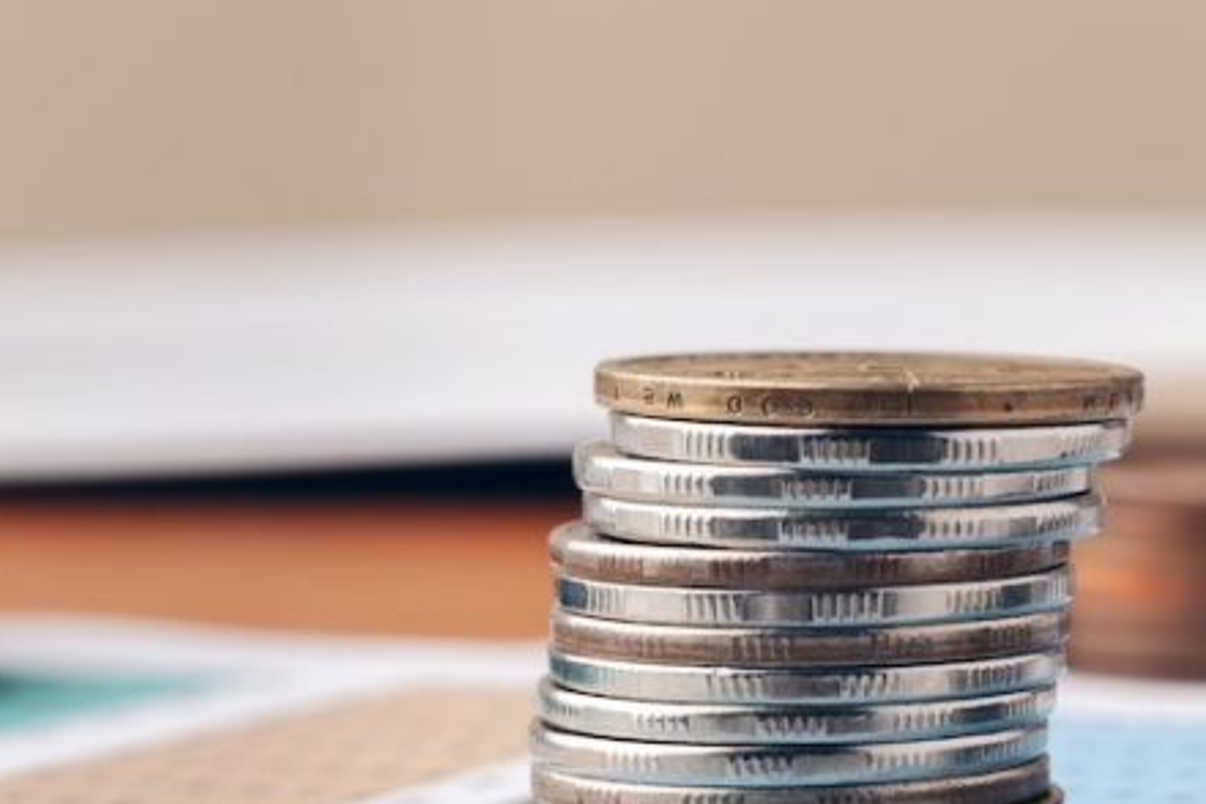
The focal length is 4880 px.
The longest visible dimension of the gold coin @ (x=871, y=389) is 26 mm.
The longest measurement of the silver coin @ (x=868, y=447) is around 25 mm.
The z-distance from the camera to the silver coin @ (x=868, y=447) is 232 mm.
The estimated depth of the gold coin @ (x=871, y=389) from the camera is 231 mm.
